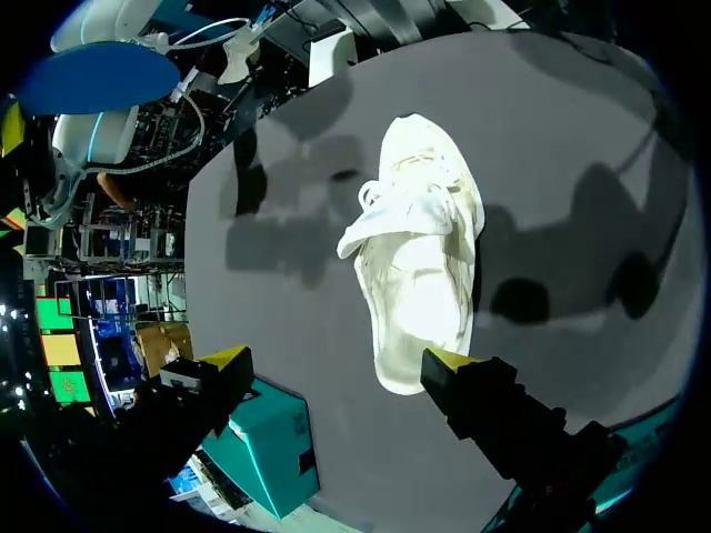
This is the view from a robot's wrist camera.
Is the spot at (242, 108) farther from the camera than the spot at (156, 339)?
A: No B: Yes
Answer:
A
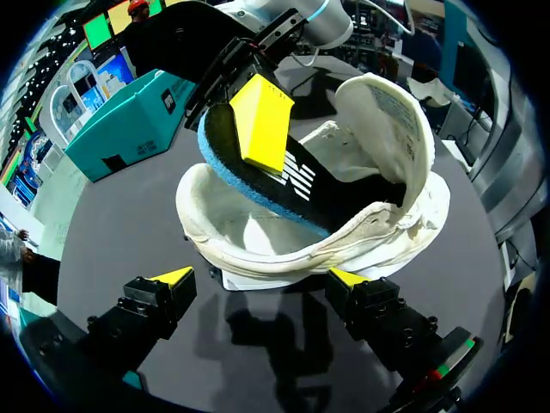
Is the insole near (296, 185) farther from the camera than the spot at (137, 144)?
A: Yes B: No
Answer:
B
